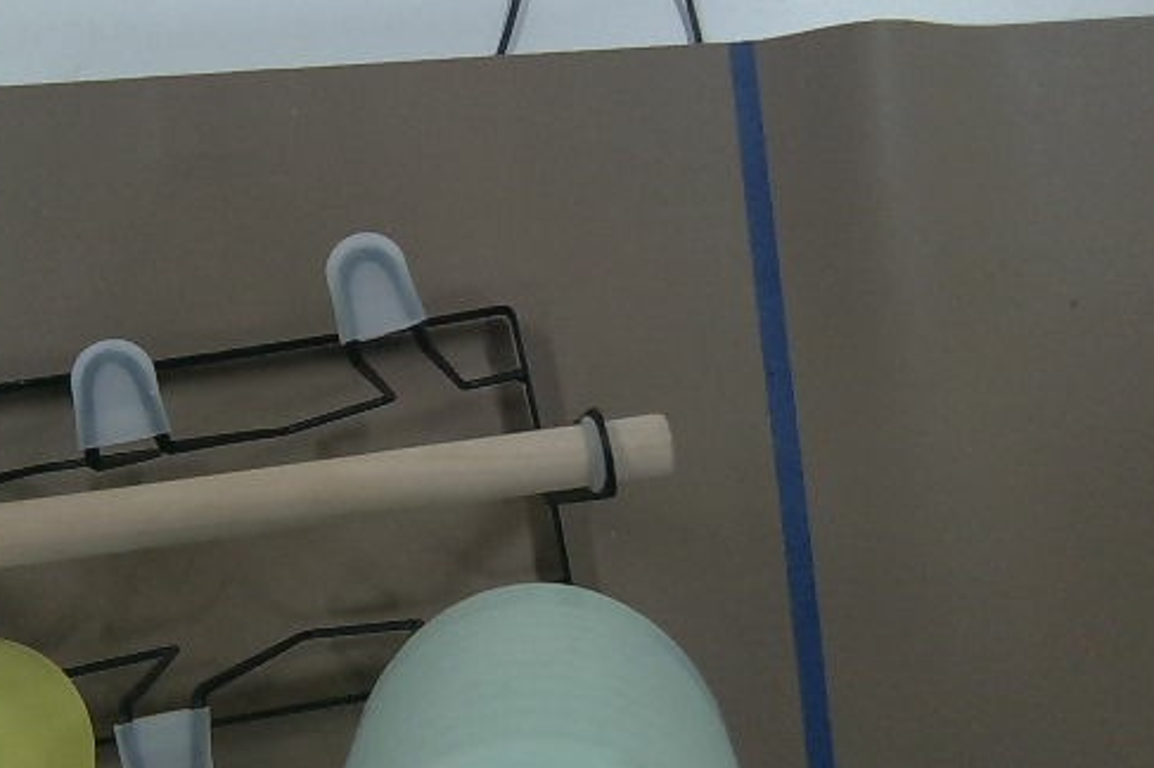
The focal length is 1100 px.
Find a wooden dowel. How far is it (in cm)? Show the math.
Pixel: (145, 515)
Endpoints: (144, 483), (153, 549)
Size in the image = √((153 − 144)² + (549 − 483)²) = 67 px
True size ≈ 1.4 cm
Depth = focal length × true size ÷ size in the image = 1100 × 1.4 ÷ 67 = 23.0 cm
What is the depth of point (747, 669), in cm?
40.7
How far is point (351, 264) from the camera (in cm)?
26.2
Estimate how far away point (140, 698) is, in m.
0.399
